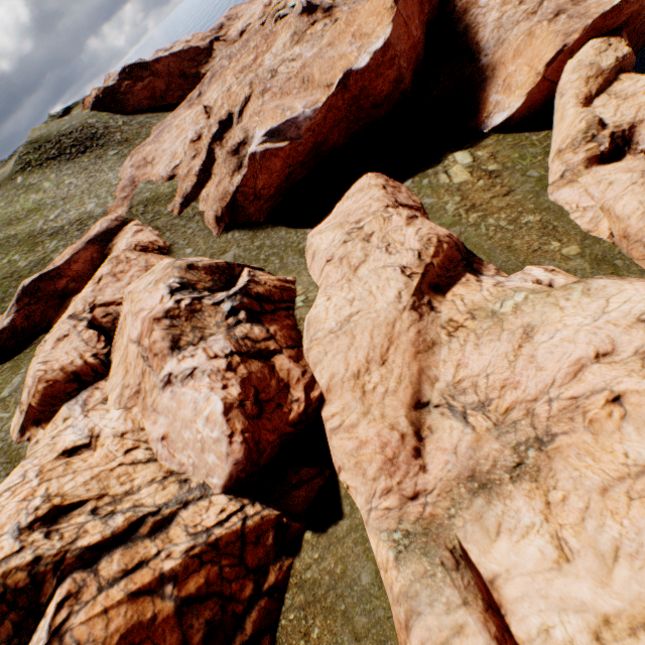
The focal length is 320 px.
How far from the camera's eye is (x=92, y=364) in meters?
21.6

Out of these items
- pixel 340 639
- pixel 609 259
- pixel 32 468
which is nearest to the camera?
pixel 340 639

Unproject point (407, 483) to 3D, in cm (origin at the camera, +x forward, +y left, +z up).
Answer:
(1436, -379, -716)

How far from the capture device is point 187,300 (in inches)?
724

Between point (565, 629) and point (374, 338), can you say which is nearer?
point (565, 629)

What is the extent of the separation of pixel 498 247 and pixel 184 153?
35.8 meters

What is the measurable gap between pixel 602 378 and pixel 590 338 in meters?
1.44

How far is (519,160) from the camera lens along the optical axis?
26.4 metres

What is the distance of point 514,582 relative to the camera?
11227 millimetres

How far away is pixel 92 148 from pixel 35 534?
2219 inches

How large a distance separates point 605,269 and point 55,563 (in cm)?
2943

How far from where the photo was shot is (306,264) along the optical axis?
25.7m

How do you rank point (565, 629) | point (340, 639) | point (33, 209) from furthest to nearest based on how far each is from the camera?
point (33, 209)
point (340, 639)
point (565, 629)

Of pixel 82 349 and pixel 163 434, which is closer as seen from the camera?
pixel 163 434

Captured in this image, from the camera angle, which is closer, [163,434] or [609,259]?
[163,434]

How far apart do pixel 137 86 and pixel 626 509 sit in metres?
78.5

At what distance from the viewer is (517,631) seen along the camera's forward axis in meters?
10.5

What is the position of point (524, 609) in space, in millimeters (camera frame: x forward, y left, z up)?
(10711, -6711, -9523)

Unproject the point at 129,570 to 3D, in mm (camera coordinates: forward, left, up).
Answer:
(11945, 7149, -9202)

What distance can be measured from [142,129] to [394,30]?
42.0 m

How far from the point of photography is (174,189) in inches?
1409

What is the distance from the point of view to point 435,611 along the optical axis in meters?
10.8

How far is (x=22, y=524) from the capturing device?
41.3 ft
